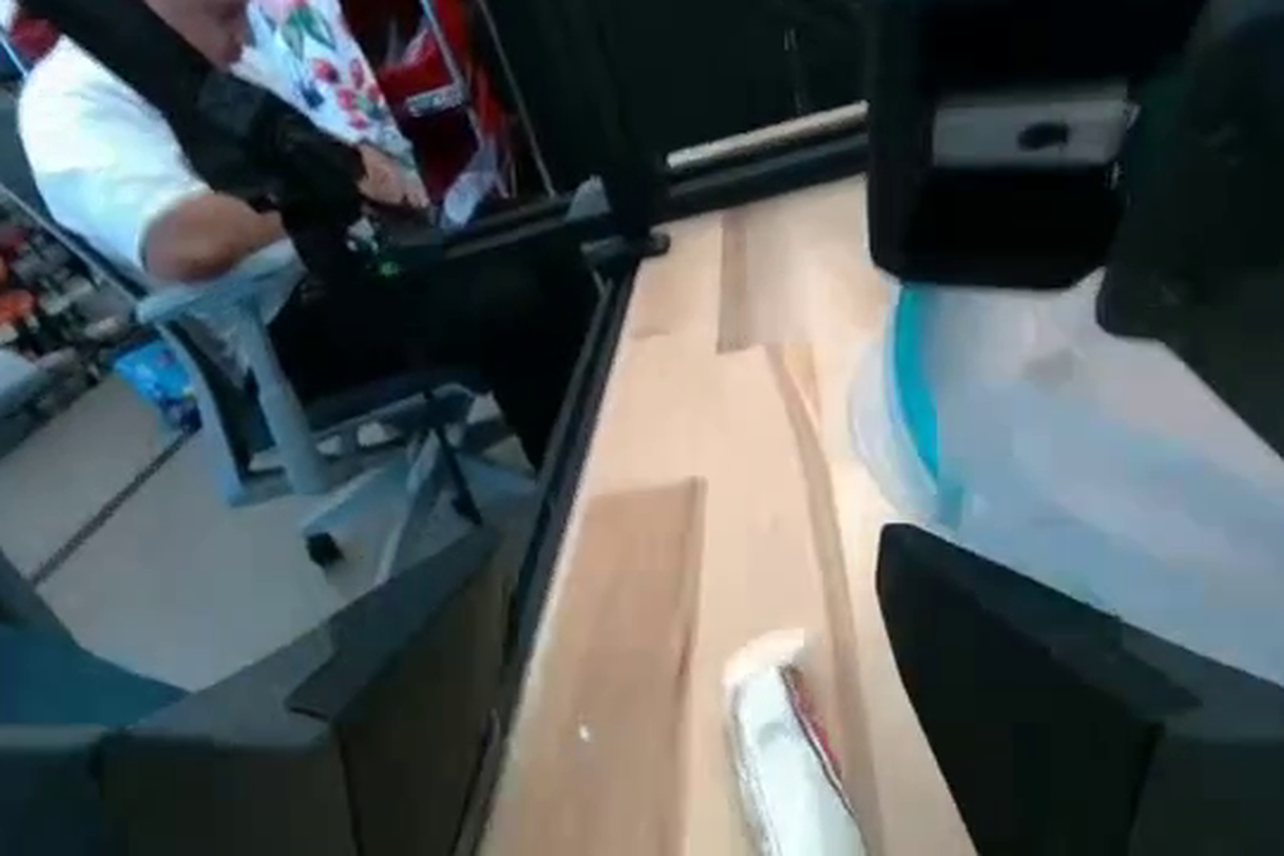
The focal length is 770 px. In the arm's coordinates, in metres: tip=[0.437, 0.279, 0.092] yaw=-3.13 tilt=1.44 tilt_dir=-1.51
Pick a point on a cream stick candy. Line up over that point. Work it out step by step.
Cream stick candy: pixel (776, 738)
Spot straight below the gripper: below the image
Gap right in the image ~ -0.001 m
Gap up in the image ~ 0.028 m
Image right, in the arm's axes = (cos(yaw), sin(yaw)) = (cos(-3.13), sin(-3.13)) = (-1.000, -0.012)
Image up, in the arm's axes = (-sin(yaw), cos(yaw)) = (0.012, -1.000)
Move = gap right * image right + gap up * image up = -0.001 * (-1.000, -0.012) + 0.028 * (0.012, -1.000) = (0.001, -0.028) m
Goal = tip + move = (0.437, 0.279) + (0.001, -0.028) = (0.438, 0.251) m
Distance to move = sqrt(0.001**2 + (-0.028)**2) = 0.028 m
Lined up before moving (within 0.02 m)? 0.028 >= 0.02, so no
